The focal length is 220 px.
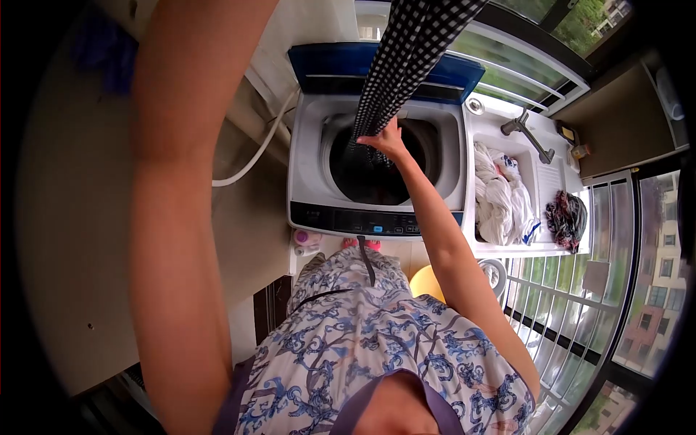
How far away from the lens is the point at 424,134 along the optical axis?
763 millimetres

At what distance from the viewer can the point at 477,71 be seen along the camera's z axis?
1.460ft

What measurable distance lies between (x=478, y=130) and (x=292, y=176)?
706 mm

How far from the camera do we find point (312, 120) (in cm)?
63.7

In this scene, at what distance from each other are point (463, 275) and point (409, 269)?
121.8 cm

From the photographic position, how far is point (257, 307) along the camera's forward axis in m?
1.445

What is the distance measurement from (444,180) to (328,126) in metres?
0.454

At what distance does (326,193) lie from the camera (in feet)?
2.126

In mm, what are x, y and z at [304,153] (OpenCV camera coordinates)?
(-148, -162, 628)

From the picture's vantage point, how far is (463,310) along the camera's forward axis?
0.264 meters

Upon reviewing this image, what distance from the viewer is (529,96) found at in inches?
29.17

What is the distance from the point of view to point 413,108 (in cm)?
64.5

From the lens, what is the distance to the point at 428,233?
413mm

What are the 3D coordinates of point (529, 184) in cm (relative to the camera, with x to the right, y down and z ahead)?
(75.9, -10.7, 74.6)

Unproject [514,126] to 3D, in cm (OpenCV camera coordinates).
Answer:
(59.2, -30.9, 63.0)
